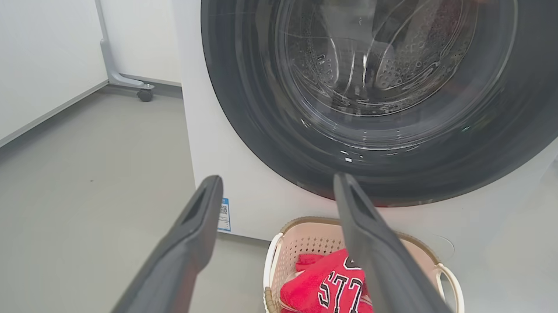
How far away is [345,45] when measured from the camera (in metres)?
0.42

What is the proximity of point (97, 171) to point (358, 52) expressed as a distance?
75.2 centimetres

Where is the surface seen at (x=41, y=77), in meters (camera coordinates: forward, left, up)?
(0.765, 0.671, 0.222)

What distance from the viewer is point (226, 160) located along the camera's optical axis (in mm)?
520

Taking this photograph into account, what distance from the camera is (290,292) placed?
0.47 metres

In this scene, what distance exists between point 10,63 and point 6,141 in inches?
8.31

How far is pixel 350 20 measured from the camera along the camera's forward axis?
392 mm

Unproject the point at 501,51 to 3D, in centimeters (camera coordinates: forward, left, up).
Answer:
(34.3, -27.6, 13.0)

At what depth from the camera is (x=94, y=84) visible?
968 millimetres

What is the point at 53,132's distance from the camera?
91.2 centimetres

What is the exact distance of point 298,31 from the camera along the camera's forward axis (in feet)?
1.31

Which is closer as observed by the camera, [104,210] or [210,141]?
[210,141]

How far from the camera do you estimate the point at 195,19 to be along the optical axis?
0.37 m

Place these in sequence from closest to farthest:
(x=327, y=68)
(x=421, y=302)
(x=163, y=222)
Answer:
(x=421, y=302) < (x=327, y=68) < (x=163, y=222)

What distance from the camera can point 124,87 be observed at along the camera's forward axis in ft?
3.61

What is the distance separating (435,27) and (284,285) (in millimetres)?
451

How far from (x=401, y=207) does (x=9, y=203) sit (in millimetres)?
883

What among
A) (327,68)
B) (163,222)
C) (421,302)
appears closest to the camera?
(421,302)

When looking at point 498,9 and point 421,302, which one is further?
point 498,9

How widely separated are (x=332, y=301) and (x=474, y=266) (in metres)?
0.43

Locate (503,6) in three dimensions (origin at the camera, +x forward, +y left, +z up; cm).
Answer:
(31.4, -26.1, 17.4)

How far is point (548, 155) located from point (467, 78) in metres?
0.16

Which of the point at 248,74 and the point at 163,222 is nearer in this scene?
the point at 248,74
